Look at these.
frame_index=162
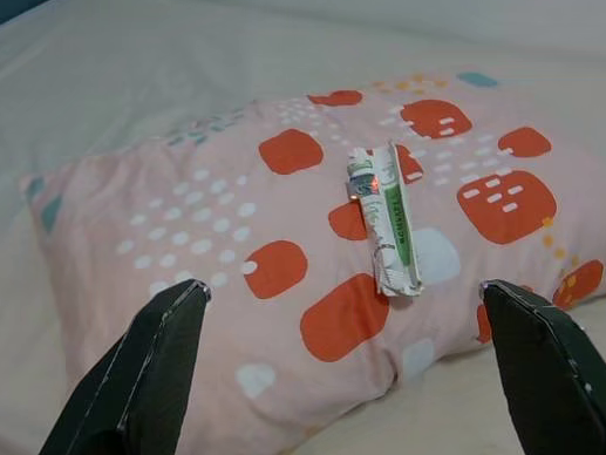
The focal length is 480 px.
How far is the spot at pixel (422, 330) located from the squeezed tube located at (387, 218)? approx. 9.0 cm
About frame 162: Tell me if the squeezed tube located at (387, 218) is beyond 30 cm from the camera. yes
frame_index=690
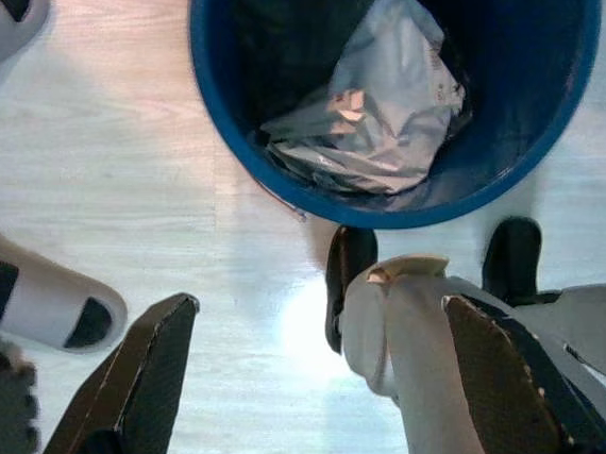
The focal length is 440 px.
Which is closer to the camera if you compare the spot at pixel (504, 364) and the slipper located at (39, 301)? the spot at pixel (504, 364)
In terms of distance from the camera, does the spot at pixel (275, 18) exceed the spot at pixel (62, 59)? no
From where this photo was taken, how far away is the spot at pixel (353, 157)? approx. 47.4 cm
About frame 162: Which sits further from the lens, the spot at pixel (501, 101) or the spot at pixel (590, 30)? the spot at pixel (590, 30)
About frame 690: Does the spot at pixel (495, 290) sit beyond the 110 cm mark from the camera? no
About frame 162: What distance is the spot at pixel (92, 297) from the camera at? approx. 38.2 cm
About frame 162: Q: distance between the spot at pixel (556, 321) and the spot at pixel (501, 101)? approx. 50.2 cm
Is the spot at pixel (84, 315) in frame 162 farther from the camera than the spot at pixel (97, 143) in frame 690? no
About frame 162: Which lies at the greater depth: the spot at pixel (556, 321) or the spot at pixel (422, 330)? the spot at pixel (422, 330)
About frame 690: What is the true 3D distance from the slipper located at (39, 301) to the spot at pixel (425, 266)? approx. 48.5 cm
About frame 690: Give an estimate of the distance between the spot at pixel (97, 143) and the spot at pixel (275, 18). approx. 32.5 cm
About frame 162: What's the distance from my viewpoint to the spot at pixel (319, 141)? approx. 45.3 cm
